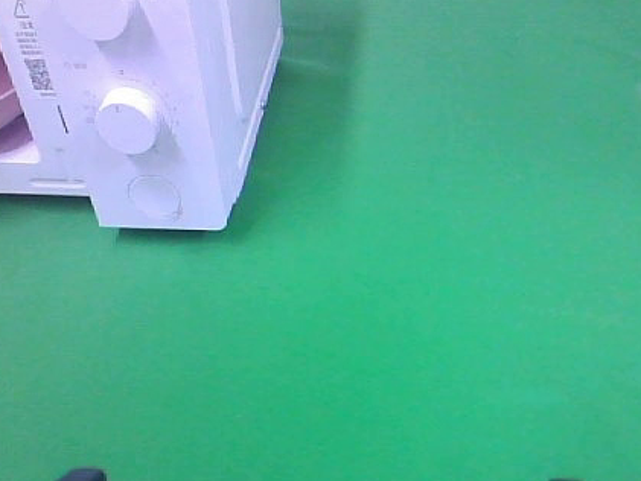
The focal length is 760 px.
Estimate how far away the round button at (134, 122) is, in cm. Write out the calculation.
True size ≈ 3.5 cm
Edge pixels: (99, 110), (158, 130)
Size in the image = sqrt((158 - 99)^2 + (130 - 110)^2) = 62 px
Distance from the camera = focal length * true size / size in the image = 760 * 3.5 / 62 = 42.9 cm
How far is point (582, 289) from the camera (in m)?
0.49
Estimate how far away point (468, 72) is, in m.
0.68
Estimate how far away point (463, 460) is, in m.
0.41
